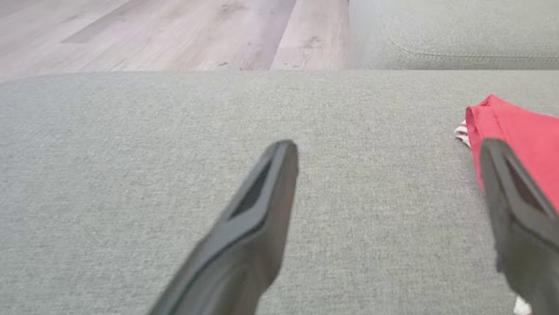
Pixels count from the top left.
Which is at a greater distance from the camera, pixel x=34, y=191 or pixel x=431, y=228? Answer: pixel x=34, y=191
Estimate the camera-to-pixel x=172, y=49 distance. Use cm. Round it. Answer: 160
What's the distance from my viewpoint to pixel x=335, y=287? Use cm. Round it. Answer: 22
